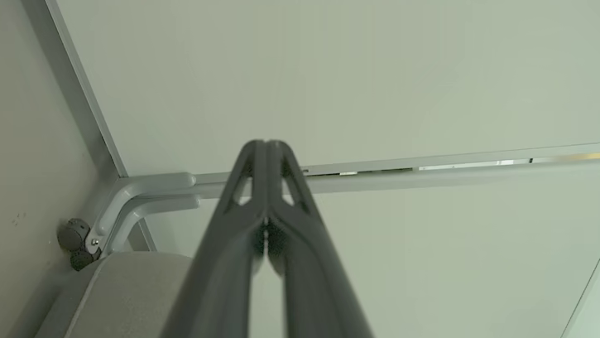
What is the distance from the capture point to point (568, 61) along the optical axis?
597mm

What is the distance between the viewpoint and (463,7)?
1.756ft

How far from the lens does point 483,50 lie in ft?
1.874

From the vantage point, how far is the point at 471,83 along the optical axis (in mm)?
603

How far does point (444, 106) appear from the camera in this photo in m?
0.624

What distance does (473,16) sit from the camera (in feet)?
1.787

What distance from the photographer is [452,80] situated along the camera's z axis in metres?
0.600
